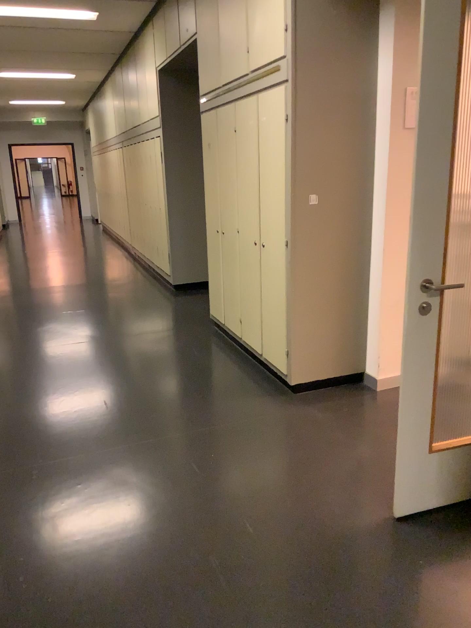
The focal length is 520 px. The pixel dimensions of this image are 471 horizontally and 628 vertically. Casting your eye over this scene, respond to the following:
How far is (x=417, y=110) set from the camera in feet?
6.06

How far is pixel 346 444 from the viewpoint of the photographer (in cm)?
269

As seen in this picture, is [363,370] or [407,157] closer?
[407,157]

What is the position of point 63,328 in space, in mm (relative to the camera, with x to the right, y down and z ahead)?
(-1553, 197, 4734)

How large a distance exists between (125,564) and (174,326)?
9.62 feet

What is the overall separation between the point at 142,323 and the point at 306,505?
9.68 ft

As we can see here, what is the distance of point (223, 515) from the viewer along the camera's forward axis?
2.18m

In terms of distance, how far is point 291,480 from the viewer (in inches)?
94.3

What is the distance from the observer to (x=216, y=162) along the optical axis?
4.12 metres

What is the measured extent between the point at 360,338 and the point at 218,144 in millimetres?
1846

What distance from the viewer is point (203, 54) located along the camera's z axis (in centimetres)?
415

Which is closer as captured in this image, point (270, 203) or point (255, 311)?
point (270, 203)

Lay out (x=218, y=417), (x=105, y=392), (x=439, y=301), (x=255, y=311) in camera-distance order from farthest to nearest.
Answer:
(x=255, y=311), (x=105, y=392), (x=218, y=417), (x=439, y=301)

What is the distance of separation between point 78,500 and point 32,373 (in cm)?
170

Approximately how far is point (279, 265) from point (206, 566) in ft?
5.96

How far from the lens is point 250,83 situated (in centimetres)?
326

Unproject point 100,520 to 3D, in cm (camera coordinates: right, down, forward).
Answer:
(-56, 88, 216)

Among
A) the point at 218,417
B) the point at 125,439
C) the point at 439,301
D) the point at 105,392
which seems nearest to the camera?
the point at 439,301

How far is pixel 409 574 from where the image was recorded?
183 centimetres

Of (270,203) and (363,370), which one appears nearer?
(270,203)

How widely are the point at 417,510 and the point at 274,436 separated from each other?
86cm

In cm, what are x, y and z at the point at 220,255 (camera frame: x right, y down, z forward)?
(-11, -42, 425)

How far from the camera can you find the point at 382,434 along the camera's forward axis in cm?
278
